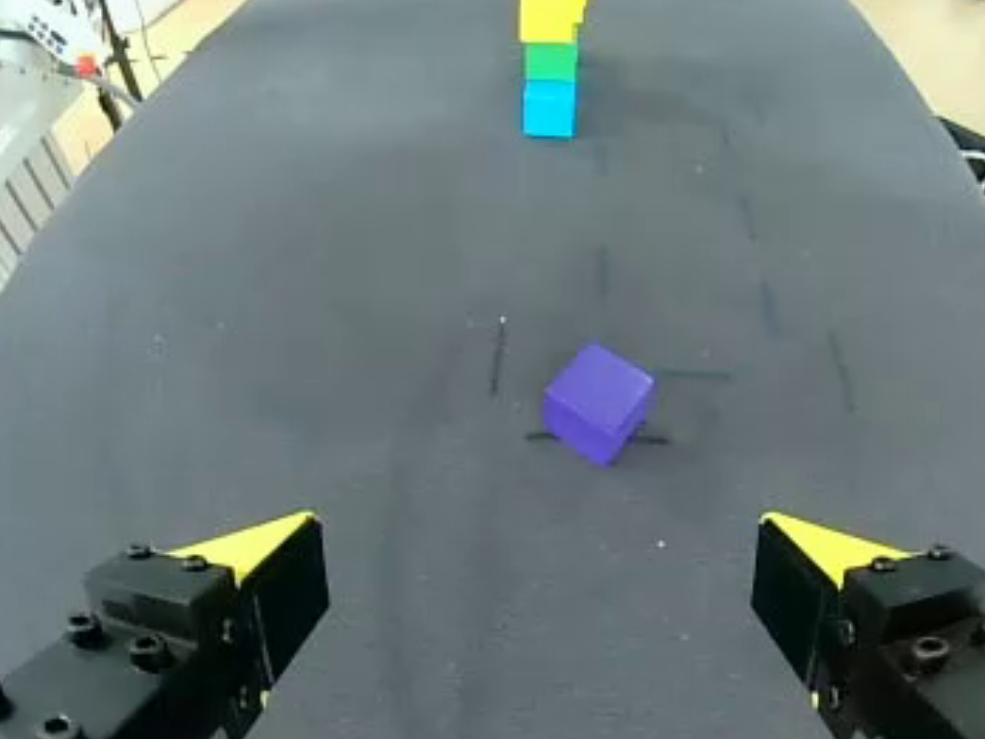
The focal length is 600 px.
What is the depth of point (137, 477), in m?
0.210
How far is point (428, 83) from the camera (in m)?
0.399
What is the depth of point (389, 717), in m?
0.165
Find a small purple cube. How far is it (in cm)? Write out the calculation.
Pixel: (595, 403)
Edges: (566, 443), (627, 362)
Size in pixels = √((627 − 566)² + (443 − 362)²) = 101 px
Actual size ≈ 3.9 cm
Distance from the camera = focal length × actual size / size in pixels = 600 × 3.9 / 101 = 23.2 cm
